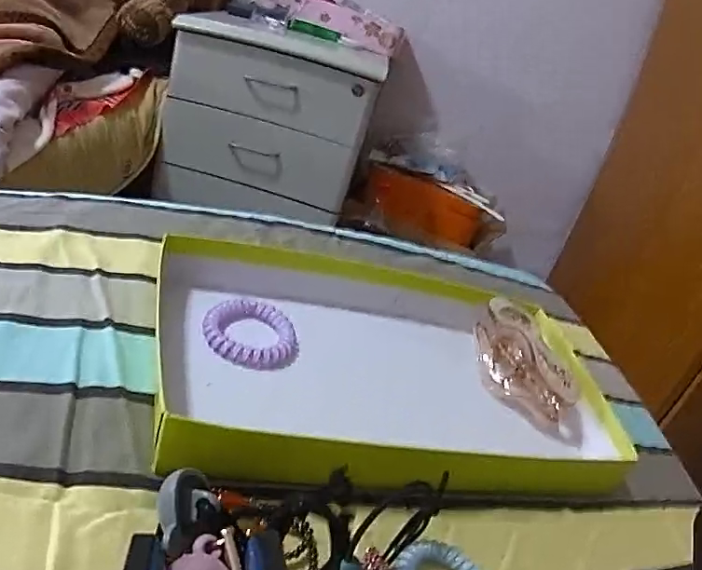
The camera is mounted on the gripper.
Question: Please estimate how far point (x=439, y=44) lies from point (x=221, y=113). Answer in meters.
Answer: Roughly 0.661 meters.

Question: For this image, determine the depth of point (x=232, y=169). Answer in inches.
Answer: Roughly 43.7 inches.

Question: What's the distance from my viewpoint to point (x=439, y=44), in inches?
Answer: Roughly 54.9 inches.

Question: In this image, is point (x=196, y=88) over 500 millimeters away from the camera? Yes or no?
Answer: Yes.

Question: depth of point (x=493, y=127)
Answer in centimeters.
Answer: Roughly 147.5 centimeters.

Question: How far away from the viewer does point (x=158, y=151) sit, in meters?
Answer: Roughly 1.097 meters.

